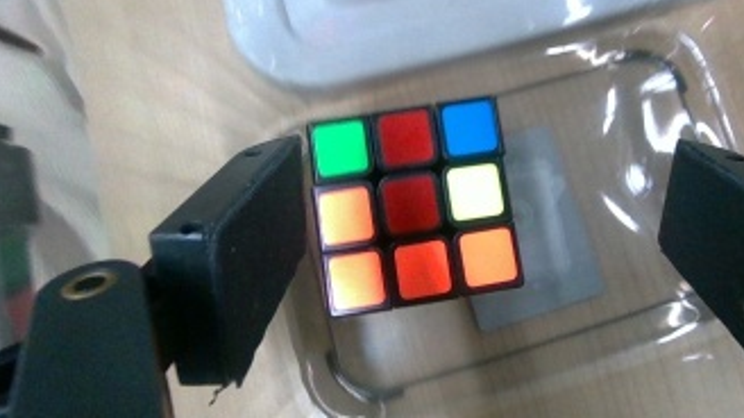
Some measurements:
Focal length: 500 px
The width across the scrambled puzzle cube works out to six centimetres.
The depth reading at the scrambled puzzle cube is fourteen centimetres.
